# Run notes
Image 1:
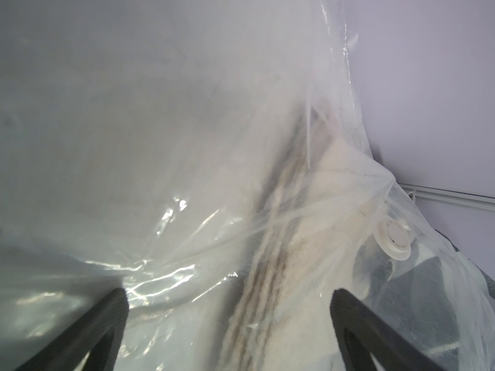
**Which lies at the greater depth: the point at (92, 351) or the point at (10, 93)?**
point at (92, 351)

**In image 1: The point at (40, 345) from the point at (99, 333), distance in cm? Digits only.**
2.1

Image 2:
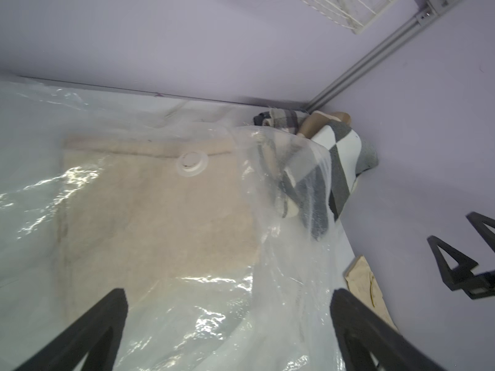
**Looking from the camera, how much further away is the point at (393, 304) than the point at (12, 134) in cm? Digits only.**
40.9

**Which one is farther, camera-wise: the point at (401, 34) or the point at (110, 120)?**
point at (401, 34)

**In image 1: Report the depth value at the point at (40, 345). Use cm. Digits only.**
7.0

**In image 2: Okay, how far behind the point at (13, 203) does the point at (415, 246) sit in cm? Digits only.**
38.4

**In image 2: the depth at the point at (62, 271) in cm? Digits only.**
25.3

